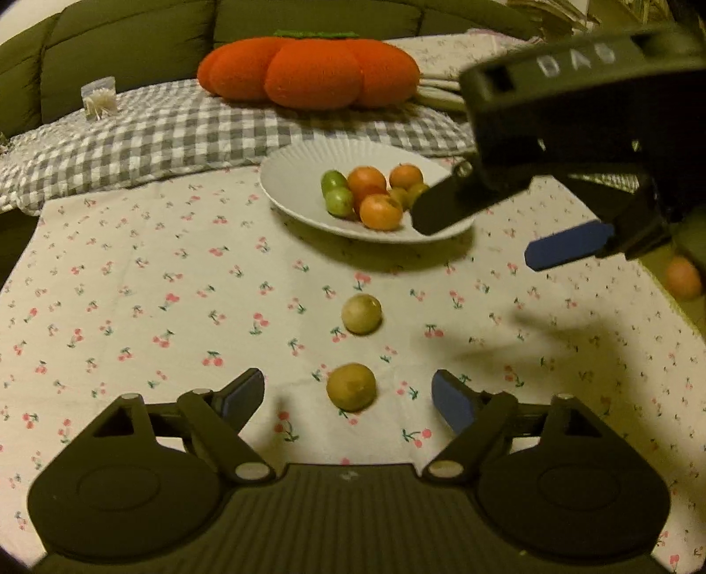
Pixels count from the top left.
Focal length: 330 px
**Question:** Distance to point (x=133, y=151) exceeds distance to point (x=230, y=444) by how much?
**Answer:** 259 millimetres

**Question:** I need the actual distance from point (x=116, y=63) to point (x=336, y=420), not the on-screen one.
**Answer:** 1014 millimetres

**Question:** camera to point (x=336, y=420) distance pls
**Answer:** 177 millimetres

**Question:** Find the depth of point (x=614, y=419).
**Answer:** 177 millimetres

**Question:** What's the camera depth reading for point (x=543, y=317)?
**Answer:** 245 millimetres

